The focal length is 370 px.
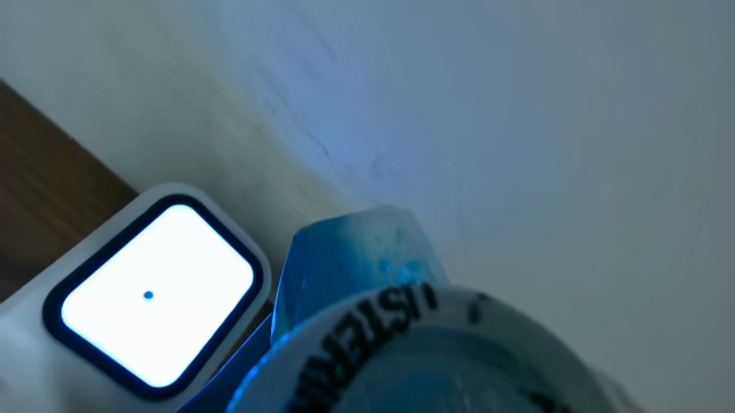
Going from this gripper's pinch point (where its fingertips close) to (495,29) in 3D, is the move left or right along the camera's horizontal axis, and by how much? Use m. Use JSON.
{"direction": "right", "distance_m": 0.063}

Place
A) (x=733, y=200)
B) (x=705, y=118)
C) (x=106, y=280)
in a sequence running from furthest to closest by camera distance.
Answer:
(x=733, y=200)
(x=705, y=118)
(x=106, y=280)

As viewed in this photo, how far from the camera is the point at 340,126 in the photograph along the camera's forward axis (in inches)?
8.48

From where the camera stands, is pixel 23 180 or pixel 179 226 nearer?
pixel 179 226

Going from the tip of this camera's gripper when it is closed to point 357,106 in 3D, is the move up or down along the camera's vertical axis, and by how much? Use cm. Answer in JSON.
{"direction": "up", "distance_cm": 9.0}

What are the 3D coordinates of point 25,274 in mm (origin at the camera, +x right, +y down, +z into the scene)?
(-181, 38, 198)

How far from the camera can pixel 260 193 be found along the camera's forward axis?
25.0 cm

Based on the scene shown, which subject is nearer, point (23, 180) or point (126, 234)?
point (126, 234)

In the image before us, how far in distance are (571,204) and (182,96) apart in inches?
9.49

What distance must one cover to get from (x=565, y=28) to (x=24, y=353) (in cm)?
26.0

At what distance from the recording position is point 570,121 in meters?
0.196

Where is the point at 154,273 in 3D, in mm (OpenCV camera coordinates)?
(-98, 32, 173)

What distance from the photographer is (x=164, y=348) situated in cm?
16.8

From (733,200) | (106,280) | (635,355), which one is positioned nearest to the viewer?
(106,280)

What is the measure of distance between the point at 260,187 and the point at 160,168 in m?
0.069

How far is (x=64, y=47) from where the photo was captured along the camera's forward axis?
0.208 meters

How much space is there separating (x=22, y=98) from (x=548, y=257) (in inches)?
14.02

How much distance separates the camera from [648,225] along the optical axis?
0.742 feet

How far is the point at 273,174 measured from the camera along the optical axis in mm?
240

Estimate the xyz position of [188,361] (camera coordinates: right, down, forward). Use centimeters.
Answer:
(-8.2, 7.4, 17.3)

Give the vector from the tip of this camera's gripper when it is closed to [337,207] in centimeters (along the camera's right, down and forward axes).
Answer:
(-1.8, -3.3, 15.4)

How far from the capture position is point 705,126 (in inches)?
7.43

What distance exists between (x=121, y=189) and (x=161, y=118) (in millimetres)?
71

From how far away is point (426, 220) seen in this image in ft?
0.805

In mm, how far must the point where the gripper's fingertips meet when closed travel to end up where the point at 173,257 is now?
127

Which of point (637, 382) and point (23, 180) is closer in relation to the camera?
point (23, 180)

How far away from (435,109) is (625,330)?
0.768 feet
